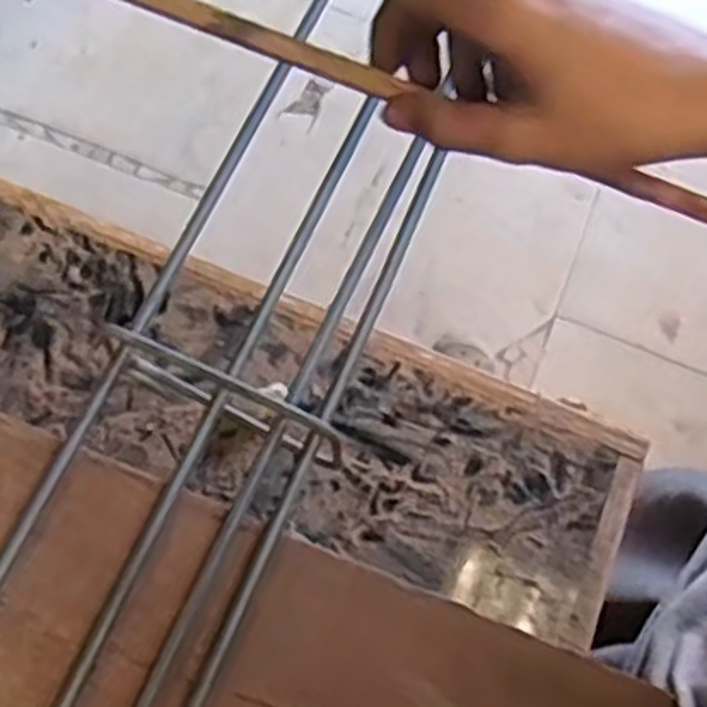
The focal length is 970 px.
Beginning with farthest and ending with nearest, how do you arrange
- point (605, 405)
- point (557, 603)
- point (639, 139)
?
point (605, 405) → point (557, 603) → point (639, 139)

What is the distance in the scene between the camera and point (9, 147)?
65.09 inches

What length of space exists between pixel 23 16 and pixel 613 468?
5.135 ft

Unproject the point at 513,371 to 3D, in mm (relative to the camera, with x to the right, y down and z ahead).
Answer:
(251, 26, 1529)

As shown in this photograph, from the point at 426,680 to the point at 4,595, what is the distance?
16.9 centimetres

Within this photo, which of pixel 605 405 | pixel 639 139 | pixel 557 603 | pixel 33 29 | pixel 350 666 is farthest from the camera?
pixel 33 29

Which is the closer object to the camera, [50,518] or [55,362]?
[50,518]

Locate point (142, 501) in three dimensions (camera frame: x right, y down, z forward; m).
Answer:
(-0.087, 0.060, 0.409)

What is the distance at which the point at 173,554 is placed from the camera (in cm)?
40.0

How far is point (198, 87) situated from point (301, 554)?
1405 mm

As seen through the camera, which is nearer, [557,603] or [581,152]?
[581,152]

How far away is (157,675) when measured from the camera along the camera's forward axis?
1.272ft

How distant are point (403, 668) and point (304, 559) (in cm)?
5.6

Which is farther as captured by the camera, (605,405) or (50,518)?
(605,405)

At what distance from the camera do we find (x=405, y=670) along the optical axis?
39.1 centimetres

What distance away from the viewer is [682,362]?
1541 millimetres

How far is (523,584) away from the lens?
550 millimetres

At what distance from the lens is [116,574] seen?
401mm

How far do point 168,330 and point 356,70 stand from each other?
261mm

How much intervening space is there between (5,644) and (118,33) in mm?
1525

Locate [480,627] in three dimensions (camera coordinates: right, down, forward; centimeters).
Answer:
(5.0, 10.7, 39.6)

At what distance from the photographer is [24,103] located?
168.4cm

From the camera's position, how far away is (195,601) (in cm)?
39.4
